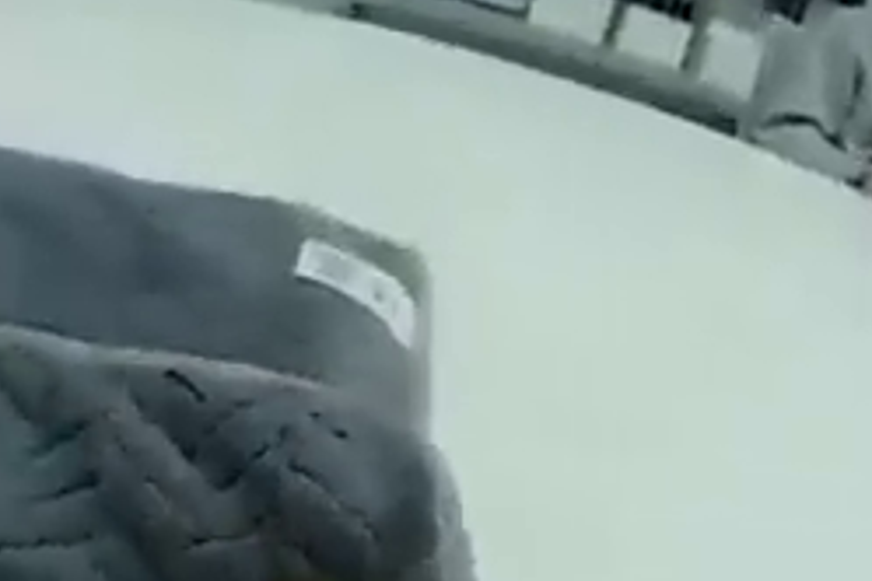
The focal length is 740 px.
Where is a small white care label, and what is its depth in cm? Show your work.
Pixel: (330, 267)
Endpoints: (302, 247), (416, 322)
Span in the image = sqrt((416 - 302)^2 + (322 - 247)^2) = 136 px
Physical span ≈ 5.1 cm
Depth = focal length * physical span / span in the image = 740 * 5.1 / 136 = 27.7 cm
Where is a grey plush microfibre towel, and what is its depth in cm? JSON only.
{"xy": [36, 407], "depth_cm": 17.1}
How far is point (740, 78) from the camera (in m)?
2.179
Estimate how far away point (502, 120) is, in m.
0.629
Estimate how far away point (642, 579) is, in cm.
20.0
